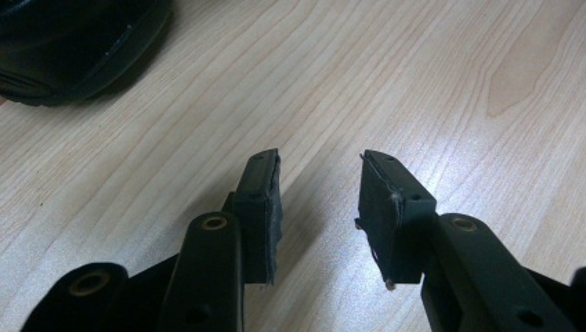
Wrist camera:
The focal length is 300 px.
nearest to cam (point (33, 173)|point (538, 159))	point (33, 173)
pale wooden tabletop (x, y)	(415, 83)
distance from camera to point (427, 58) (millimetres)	162
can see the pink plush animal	No.
